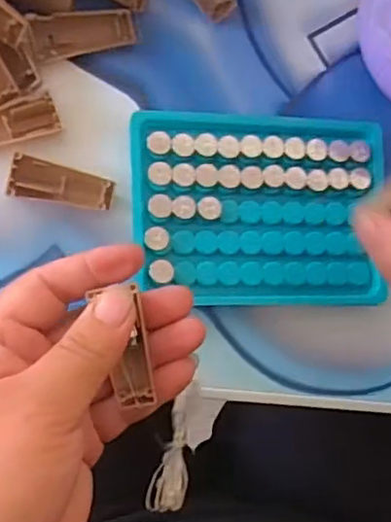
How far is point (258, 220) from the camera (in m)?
0.304
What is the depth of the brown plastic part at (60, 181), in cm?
29.7
